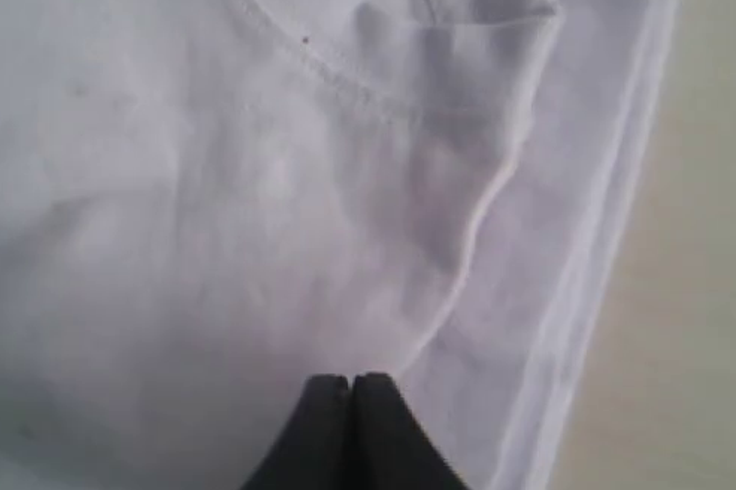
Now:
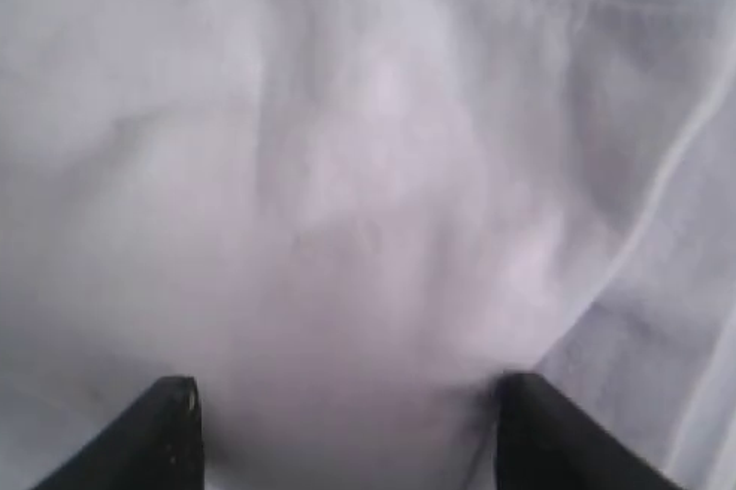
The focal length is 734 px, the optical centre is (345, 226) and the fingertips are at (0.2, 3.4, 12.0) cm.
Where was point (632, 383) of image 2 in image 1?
[469, 407]
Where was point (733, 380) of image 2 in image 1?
[539, 402]
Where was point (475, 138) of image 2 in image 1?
[344, 212]
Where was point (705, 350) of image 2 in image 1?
[517, 376]
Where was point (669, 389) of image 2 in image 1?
[494, 410]
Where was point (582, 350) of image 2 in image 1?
[432, 382]
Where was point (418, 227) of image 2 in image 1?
[299, 283]
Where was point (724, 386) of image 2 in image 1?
[533, 406]
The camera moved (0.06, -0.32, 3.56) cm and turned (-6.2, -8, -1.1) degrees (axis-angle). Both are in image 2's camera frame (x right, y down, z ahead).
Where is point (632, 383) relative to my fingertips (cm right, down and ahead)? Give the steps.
Same point in image 1: (469, 407)
Lens distortion: small
Corrected for the turn = (469, 407) rotated by (6.2, 8, 1.1) degrees = (571, 332)
Shift in x = 571 - 632 = -61 px
Pixels from centre = 571 - 345 = 226 px
Depth = (focal length · move right - pixels from centre · move ahead) / shift = (734 · 0.06 - 226 · 3.56) / (-61) = (44.04 - 804.56) / (-61) = -760.52 / (-61) = 12.5 cm
Right of the camera = (x - centre x) · depth / focal length = (632 - 345) · 12.5 / 734 = 4.9 cm
Down from the camera = (y - centre y) · depth / focal length = (383 - 226) · 12.5 / 734 = 2.7 cm
Offset = (right, down, depth) - fingertips = (4.9, 2.7, 12.5) - (0.2, 3.4, 12.0) = (4.7, -0.7, 0.5) cm
Between the fingers? maybe
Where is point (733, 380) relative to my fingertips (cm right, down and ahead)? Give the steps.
Same point in image 1: (539, 402)
Lens distortion: small
Corrected for the turn = (539, 402) rotated by (6.2, 8, 1.1) degrees = (646, 331)
Shift in x = 646 - 733 = -87 px
Pixels from centre = 646 - 345 = 301 px
Depth = (focal length · move right - pixels from centre · move ahead) / shift = (734 · 0.06 - 301 · 3.56) / (-87) = (44.04 - 1071.56) / (-87) = -1027.52 / (-87) = 11.8 cm
Right of the camera = (x - centre x) · depth / focal length = (733 - 345) · 11.8 / 734 = 6.2 cm
Down from the camera = (y - centre y) · depth / focal length = (380 - 226) · 11.8 / 734 = 2.5 cm
Offset = (right, down, depth) - fingertips = (6.2, 2.5, 11.8) - (0.2, 3.4, 12.0) = (6.0, -0.9, -0.2) cm
Between the fingers? no
